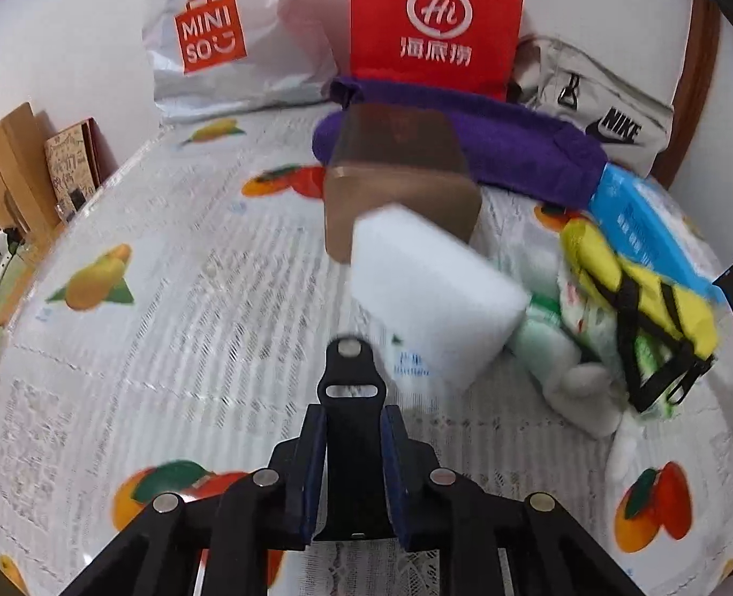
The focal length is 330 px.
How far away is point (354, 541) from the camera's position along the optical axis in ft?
0.34

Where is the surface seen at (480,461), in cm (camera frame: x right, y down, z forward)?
(5.1, 7.1, 12.7)

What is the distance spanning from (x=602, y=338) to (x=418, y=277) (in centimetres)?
9.0

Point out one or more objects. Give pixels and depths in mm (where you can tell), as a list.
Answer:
- white sponge block [432,302]: 132 mm
- brown box [400,195]: 159 mm
- black strap [349,383]: 129 mm
- fruit-print tablecloth [153,334]: 154 mm
- white Miniso bag [229,40]

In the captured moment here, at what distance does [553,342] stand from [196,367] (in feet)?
0.58

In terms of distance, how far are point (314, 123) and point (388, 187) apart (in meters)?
0.24

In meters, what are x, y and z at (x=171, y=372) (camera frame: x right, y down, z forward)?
(-0.098, 0.036, 0.141)

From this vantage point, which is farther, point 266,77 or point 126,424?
point 266,77

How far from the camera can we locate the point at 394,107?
0.22m

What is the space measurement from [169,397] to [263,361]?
5.1 cm

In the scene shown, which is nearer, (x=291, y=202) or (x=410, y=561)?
(x=410, y=561)

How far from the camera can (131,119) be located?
1.553ft

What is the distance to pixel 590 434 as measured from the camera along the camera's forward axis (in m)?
0.13

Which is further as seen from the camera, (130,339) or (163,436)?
(130,339)

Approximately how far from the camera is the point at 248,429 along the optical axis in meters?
0.13

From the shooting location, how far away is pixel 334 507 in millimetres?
99

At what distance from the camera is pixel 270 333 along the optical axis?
160 mm

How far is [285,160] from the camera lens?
0.28 meters
